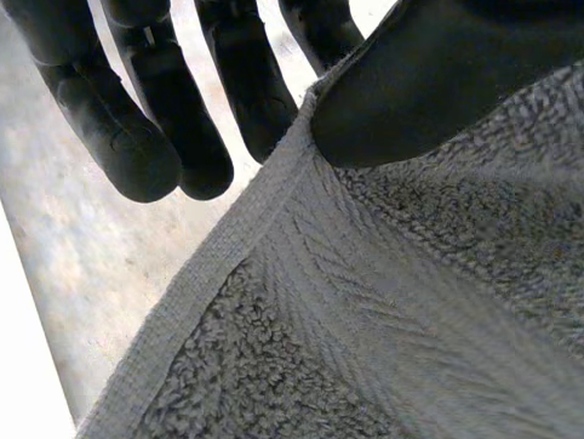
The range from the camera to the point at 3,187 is 70.7 centimetres.
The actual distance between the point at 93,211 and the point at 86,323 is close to 16.1 centimetres.
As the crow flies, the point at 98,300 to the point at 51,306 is 6.8 centimetres.
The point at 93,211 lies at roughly 69.7 centimetres from the camera.
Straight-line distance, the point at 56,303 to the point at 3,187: 20.3 centimetres.
